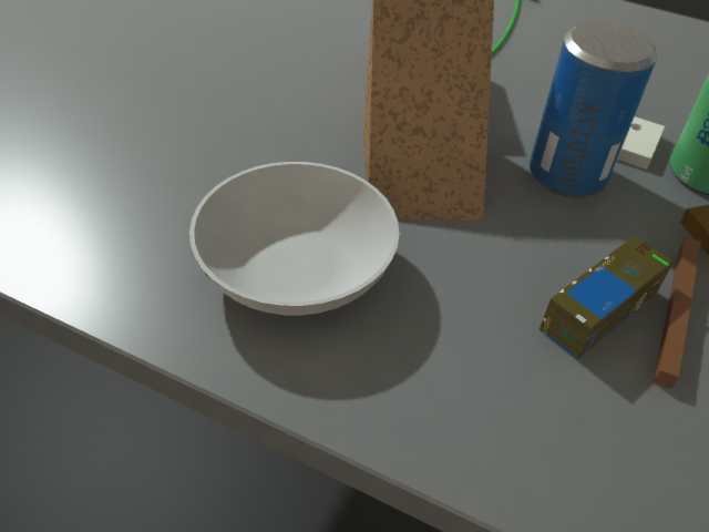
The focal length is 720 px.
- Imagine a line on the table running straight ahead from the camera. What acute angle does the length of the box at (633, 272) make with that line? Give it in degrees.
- 46 deg.
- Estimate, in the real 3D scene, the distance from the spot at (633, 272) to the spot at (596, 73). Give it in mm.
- 140 mm.
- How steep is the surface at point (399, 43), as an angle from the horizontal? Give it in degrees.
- 52 deg.
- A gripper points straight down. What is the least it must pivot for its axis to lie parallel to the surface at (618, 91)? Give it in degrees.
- 0 deg.
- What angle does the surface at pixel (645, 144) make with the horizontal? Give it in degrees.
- 0 deg.
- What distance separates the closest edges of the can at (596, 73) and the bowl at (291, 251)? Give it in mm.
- 147 mm.
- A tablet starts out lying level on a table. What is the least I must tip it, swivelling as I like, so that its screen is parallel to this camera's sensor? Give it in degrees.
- 44 deg.
